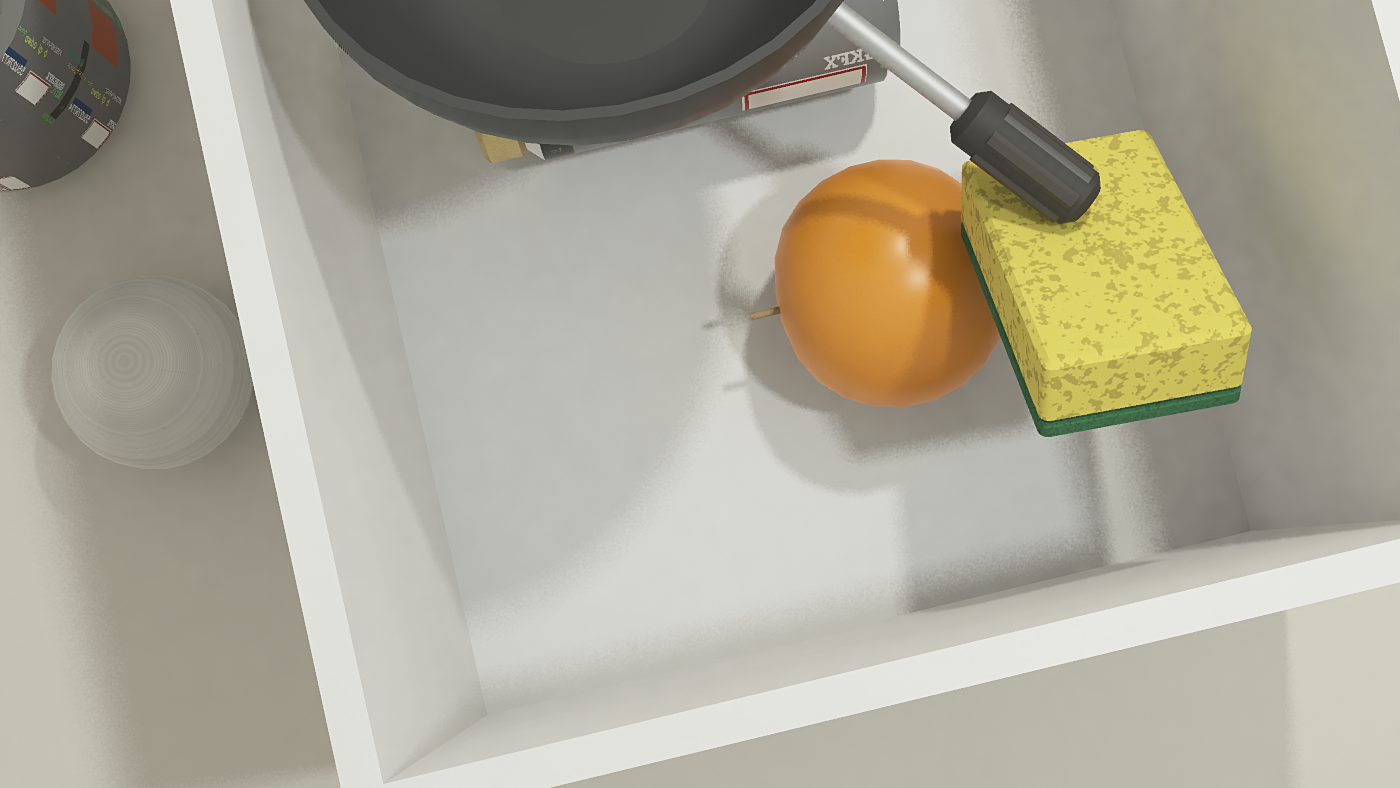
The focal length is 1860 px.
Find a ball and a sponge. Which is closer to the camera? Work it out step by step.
Ball: at (152, 372), depth ≈ 60.9 cm
Sponge: at (1107, 295), depth ≈ 53.1 cm
Compare the depths: 53.1 < 60.9
Closer to the camera: sponge
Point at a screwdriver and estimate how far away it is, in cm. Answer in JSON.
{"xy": [989, 130], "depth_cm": 53.6}
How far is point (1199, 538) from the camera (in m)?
0.666
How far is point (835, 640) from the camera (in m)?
0.600
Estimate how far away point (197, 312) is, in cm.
62.3
